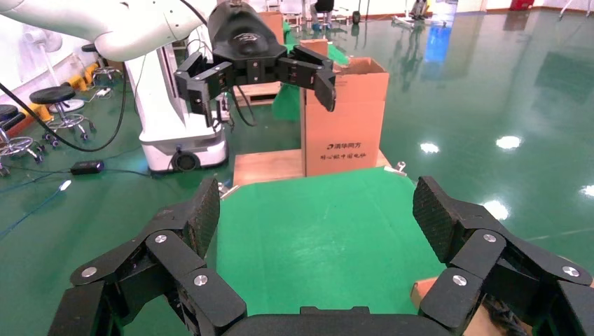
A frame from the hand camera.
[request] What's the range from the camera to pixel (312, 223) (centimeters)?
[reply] About 82.9 cm.
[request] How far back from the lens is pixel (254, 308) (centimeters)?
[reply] About 62.5 cm.
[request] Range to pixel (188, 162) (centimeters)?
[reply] About 221.4 cm.
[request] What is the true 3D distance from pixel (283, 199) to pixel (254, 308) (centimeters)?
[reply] About 35.9 cm.
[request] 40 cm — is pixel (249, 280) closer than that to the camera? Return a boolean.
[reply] False
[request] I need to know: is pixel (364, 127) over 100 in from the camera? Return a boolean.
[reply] False
